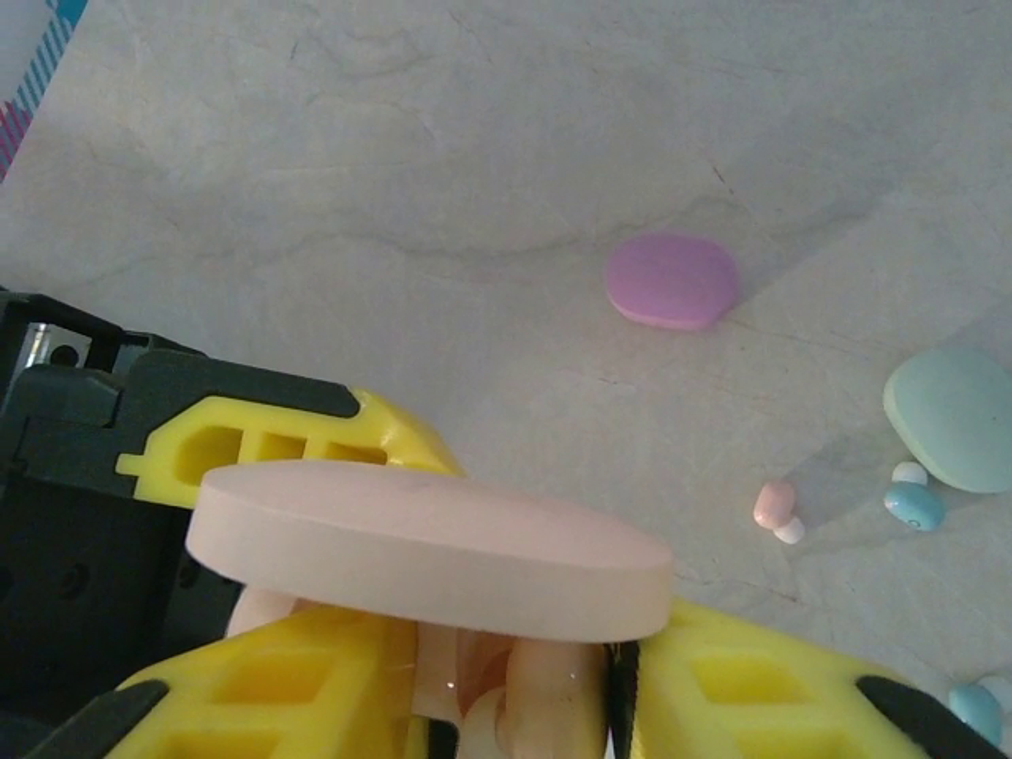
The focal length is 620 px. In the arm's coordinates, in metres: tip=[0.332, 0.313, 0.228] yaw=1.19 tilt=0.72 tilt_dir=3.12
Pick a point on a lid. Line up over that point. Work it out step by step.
Lid: pixel (427, 546)
Spot straight below the gripper: (508, 616)
Gap right in the picture ≈ 0.003 m
Gap up in the picture ≈ 0.012 m
Picture right, in the arm's axes = (cos(yaw), sin(yaw)) = (cos(1.19), sin(1.19)) = (0.372, 0.928)
Picture up, in the arm's axes = (-sin(yaw), cos(yaw)) = (-0.928, 0.372)
Move = gap right × picture right + gap up × picture up = 0.003 × (0.372, 0.928) + 0.012 × (-0.928, 0.372) = (-0.010, 0.007) m
New position = tip + move = (0.332, 0.313) + (-0.010, 0.007) = (0.322, 0.320) m
Distance to move = √((-0.010)² + 0.007²) = 0.012 m
Lined up already (within 0.02 m)? 0.012 < 0.02, so yes
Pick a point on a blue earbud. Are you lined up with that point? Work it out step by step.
Blue earbud: pixel (914, 506)
Spot straight below the gripper: (508, 616)
Gap right in the picture ≈ 0.109 m
Gap up in the picture ≈ 0.015 m
Picture right, in the arm's axes = (cos(yaw), sin(yaw)) = (cos(1.19), sin(1.19)) = (0.372, 0.928)
Picture up, in the arm's axes = (-sin(yaw), cos(yaw)) = (-0.928, 0.372)
Move = gap right × picture right + gap up × picture up = 0.109 × (0.372, 0.928) + 0.015 × (-0.928, 0.372) = (0.027, 0.107) m
New position = tip + move = (0.332, 0.313) + (0.027, 0.107) = (0.359, 0.420) m
Distance to move = √(0.027² + 0.107²) = 0.110 m
Lined up (within 0.02 m)? 0.110 ≥ 0.02, so no
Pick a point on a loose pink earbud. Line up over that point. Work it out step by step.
Loose pink earbud: pixel (775, 506)
Spot straight below the gripper: (508, 616)
Gap right in the picture ≈ 0.058 m
Gap up in the picture ≈ 0.016 m
Picture right, in the arm's axes = (cos(yaw), sin(yaw)) = (cos(1.19), sin(1.19)) = (0.372, 0.928)
Picture up, in the arm's axes = (-sin(yaw), cos(yaw)) = (-0.928, 0.372)
Move = gap right × picture right + gap up × picture up = 0.058 × (0.372, 0.928) + 0.016 × (-0.928, 0.372) = (0.007, 0.060) m
New position = tip + move = (0.332, 0.313) + (0.007, 0.060) = (0.339, 0.373) m
Distance to move = √(0.007² + 0.060²) = 0.060 m
Lined up already (within 0.02 m)? 0.060 ≥ 0.02, so no
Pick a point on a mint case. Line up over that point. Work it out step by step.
Mint case: pixel (957, 418)
Spot straight below the gripper: (508, 616)
Gap right in the picture ≈ 0.124 m
Gap up in the picture ≈ 0.048 m
Picture right, in the arm's axes = (cos(yaw), sin(yaw)) = (cos(1.19), sin(1.19)) = (0.372, 0.928)
Picture up, in the arm's axes = (-sin(yaw), cos(yaw)) = (-0.928, 0.372)
Move = gap right × picture right + gap up × picture up = 0.124 × (0.372, 0.928) + 0.048 × (-0.928, 0.372) = (0.002, 0.133) m
New position = tip + move = (0.332, 0.313) + (0.002, 0.133) = (0.334, 0.446) m
Distance to move = √(0.002² + 0.133²) = 0.133 m
Lined up already (within 0.02 m)? 0.133 ≥ 0.02, so no
